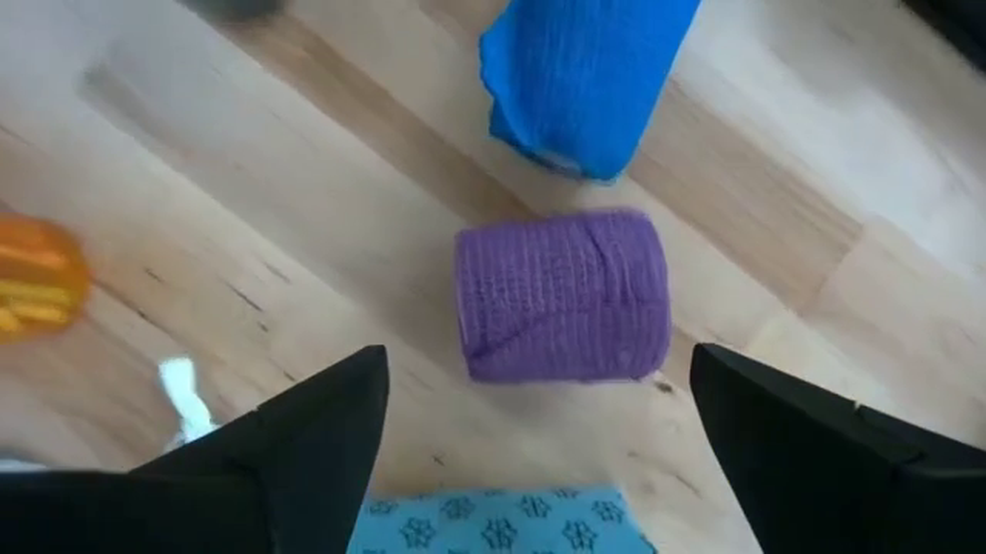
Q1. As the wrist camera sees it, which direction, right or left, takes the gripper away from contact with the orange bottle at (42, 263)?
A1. right

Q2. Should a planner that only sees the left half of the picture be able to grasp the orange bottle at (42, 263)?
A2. yes

